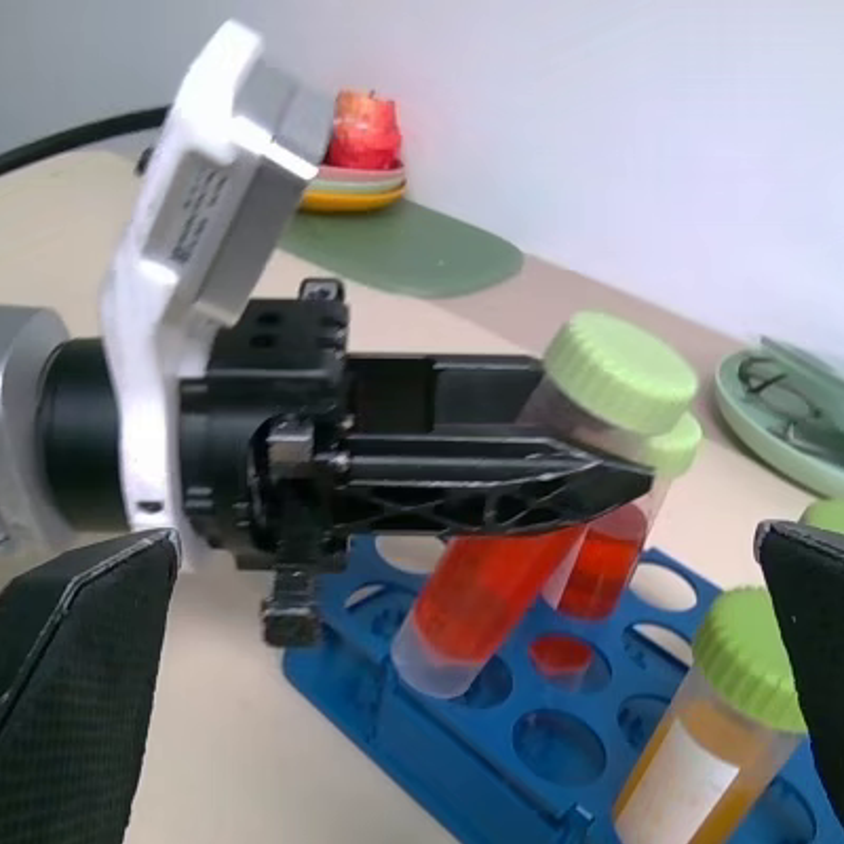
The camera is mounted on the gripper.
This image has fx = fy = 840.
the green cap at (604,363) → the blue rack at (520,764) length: 11 cm
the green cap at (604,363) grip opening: 3 cm
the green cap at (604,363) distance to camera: 19 cm
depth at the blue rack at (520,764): 23 cm
